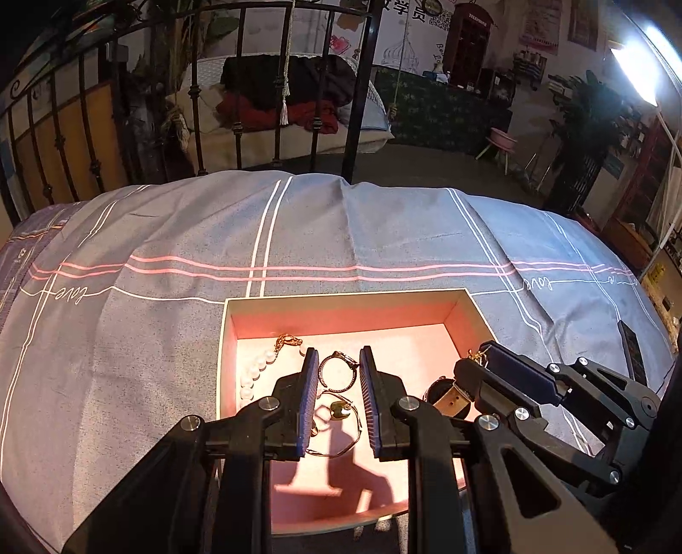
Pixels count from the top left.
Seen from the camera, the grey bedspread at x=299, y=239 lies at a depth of 11.5 inches.
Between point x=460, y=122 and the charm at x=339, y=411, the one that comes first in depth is the charm at x=339, y=411.
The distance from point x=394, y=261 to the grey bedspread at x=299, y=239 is 4.4 inches.
